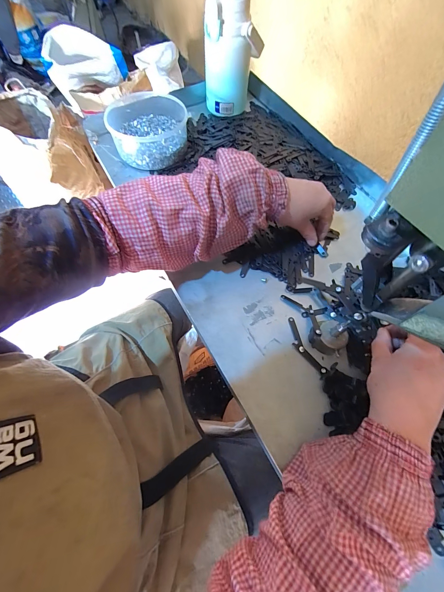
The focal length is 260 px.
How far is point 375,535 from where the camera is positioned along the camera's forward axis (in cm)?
20.1

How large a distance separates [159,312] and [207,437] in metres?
0.301

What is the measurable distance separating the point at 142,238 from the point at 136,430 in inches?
12.05

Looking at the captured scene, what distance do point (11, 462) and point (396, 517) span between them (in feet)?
0.991

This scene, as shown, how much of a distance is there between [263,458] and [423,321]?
0.409 meters

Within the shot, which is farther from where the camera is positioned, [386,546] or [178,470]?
[178,470]

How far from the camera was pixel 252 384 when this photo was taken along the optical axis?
32.9 cm

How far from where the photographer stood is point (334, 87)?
120.5cm

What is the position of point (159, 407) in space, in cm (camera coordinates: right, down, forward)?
(-11.6, 20.7, 47.6)

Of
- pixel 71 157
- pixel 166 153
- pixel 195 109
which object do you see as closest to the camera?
pixel 166 153

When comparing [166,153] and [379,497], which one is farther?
[166,153]

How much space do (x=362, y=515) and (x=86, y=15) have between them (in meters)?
2.932

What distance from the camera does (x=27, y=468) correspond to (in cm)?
20.0

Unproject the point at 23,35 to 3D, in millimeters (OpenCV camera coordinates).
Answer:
(-1292, -1698, 1674)

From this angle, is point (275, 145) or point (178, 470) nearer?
point (178, 470)

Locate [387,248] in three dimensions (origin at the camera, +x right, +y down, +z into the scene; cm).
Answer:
(11.6, -3.3, 18.1)

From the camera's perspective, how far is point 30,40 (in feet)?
5.524

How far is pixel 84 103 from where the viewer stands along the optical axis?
1.037 m

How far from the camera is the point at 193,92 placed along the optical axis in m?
0.582

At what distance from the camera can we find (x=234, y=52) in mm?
487

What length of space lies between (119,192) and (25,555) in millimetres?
310

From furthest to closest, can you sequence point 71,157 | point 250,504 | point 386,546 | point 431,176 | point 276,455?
point 71,157, point 250,504, point 276,455, point 386,546, point 431,176

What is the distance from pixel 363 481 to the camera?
0.217m
